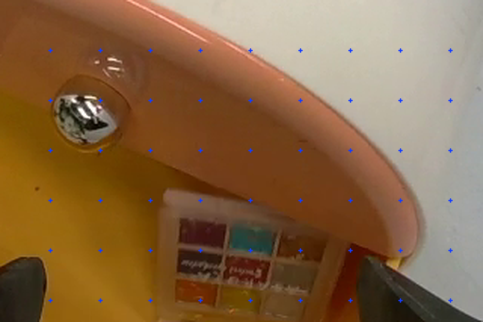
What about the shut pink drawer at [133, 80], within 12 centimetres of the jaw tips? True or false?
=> True
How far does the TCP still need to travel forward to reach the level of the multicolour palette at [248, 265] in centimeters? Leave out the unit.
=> 5.9
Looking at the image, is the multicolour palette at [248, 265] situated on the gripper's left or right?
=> right
